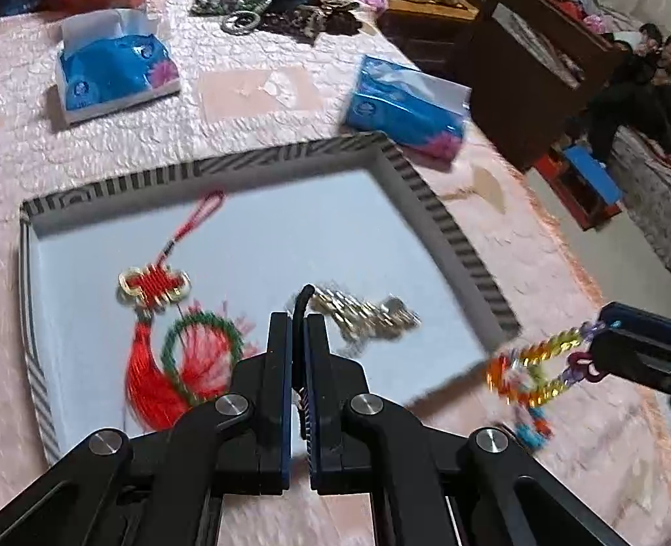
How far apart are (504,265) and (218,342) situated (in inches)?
10.74

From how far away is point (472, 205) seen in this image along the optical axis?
40.6 cm

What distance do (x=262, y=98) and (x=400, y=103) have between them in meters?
0.15

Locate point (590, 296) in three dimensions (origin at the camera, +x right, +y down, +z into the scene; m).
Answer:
(0.284, 0.033, 0.384)

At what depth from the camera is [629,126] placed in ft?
6.04

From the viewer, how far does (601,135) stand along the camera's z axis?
1.91 metres

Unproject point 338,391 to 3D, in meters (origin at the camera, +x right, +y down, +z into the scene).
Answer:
(0.001, 0.028, 0.093)

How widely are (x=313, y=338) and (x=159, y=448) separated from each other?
0.172 ft

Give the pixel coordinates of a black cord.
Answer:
(302,298)

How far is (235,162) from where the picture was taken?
31.5 centimetres

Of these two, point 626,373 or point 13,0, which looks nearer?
point 626,373

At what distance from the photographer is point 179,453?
67mm

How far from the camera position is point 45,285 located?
0.791 ft

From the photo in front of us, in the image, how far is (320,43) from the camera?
52.6 centimetres

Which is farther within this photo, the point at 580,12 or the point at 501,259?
the point at 580,12

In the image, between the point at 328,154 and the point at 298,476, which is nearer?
the point at 298,476

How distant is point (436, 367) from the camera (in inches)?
11.60

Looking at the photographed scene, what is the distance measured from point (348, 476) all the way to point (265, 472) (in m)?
0.02
